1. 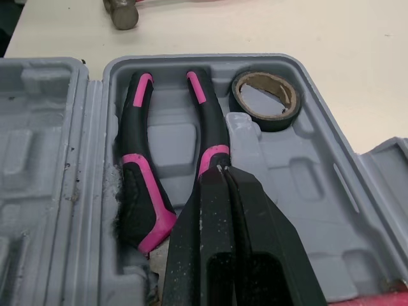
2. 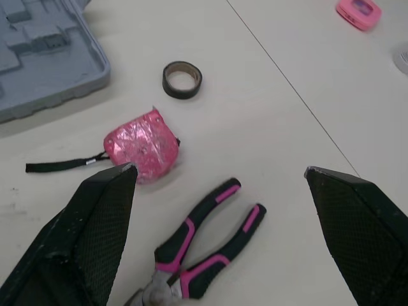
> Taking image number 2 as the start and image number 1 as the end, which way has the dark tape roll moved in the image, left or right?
right
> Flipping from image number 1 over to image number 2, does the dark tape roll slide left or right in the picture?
left
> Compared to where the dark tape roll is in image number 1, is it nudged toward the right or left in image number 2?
left
